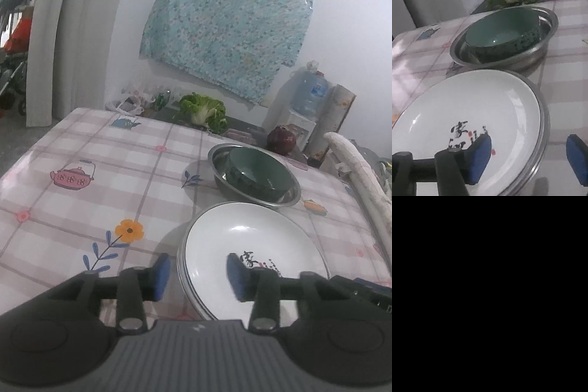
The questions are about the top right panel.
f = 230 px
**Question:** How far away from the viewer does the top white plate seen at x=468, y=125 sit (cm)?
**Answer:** ~26.8 cm

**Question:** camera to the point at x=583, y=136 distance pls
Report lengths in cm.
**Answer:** ~21.6 cm

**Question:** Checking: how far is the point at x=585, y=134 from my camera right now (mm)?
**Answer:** ~217 mm

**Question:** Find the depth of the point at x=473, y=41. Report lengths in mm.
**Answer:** ~334 mm

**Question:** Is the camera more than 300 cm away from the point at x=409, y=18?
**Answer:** Nope

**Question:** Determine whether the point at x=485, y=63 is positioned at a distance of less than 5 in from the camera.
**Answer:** Nope

